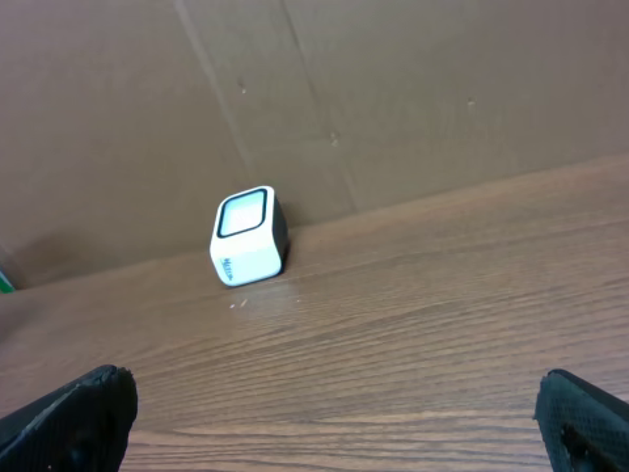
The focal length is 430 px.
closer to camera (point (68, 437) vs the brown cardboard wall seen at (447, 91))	Point (68, 437).
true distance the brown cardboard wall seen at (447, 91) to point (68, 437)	55 cm.
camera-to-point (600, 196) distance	45 cm.
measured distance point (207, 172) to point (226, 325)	29 cm.
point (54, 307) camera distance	76 cm.
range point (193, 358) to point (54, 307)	44 cm.
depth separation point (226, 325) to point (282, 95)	10 cm.
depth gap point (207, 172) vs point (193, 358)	22 cm.
